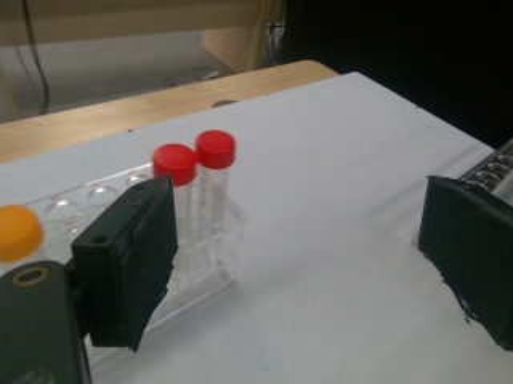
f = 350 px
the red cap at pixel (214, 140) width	1.8cm
